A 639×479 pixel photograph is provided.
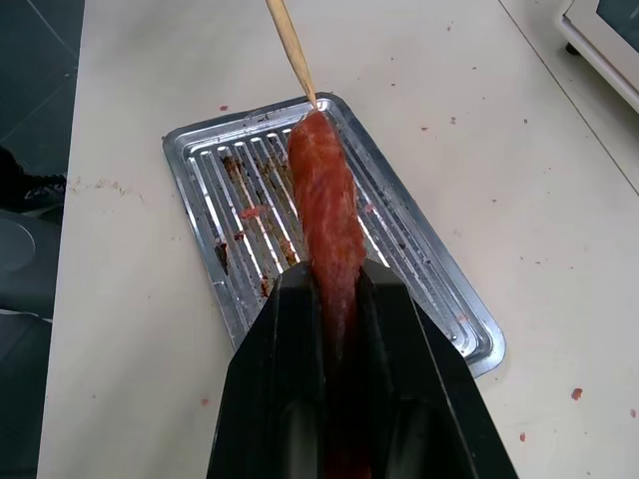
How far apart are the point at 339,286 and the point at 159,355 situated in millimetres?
158

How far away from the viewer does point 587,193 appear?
28.3cm

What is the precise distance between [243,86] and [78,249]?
0.538 ft

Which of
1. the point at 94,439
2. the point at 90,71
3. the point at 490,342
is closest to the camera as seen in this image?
the point at 94,439

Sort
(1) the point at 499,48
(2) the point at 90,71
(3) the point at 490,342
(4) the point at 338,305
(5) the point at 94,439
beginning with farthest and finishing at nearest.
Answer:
(1) the point at 499,48 > (2) the point at 90,71 > (3) the point at 490,342 > (5) the point at 94,439 > (4) the point at 338,305

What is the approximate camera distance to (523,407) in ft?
0.693

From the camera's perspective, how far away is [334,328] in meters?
0.076

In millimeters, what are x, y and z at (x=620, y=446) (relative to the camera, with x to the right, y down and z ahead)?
(162, 110, 204)

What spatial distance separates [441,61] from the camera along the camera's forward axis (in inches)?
13.42

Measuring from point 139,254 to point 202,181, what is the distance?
2.32 inches

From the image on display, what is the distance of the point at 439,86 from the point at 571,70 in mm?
128

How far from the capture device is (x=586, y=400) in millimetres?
214

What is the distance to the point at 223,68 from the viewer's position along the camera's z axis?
307 millimetres

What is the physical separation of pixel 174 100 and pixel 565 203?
290 mm

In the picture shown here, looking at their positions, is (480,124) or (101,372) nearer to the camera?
(101,372)

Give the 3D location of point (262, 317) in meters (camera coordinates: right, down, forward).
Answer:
(-0.010, 0.016, 0.077)

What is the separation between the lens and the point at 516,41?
361 millimetres

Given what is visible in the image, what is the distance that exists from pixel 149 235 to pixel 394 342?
0.204 metres

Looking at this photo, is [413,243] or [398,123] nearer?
[413,243]

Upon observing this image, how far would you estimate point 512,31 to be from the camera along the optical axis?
36.9 centimetres

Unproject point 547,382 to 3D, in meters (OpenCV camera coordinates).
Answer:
(0.132, 0.081, 0.218)

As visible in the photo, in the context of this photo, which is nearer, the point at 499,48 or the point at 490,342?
the point at 490,342

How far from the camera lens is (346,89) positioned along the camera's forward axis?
1.017ft
